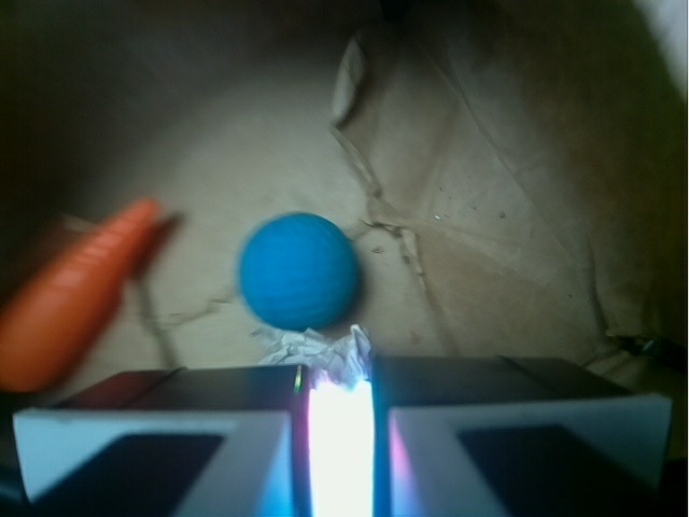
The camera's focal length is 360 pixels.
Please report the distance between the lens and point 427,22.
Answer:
0.128 m.
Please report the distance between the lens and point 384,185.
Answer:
0.133 m.
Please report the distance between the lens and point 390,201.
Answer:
0.133 m.
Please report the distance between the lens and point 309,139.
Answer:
0.142 m.
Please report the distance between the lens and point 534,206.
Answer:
0.130 m.
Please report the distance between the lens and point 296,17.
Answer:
0.135 m.
